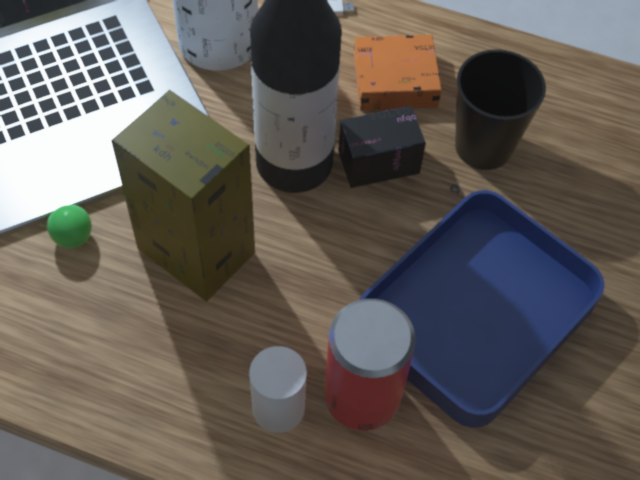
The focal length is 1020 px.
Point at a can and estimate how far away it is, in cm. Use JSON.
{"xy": [367, 363], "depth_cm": 76.5}
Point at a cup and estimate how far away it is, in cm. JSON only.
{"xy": [497, 95], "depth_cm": 99.8}
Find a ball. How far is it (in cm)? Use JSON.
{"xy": [69, 226], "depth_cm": 91.7}
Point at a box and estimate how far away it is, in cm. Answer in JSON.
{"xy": [187, 193], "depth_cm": 77.9}
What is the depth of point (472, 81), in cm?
97.7
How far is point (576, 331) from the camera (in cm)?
91.9
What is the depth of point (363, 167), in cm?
96.4
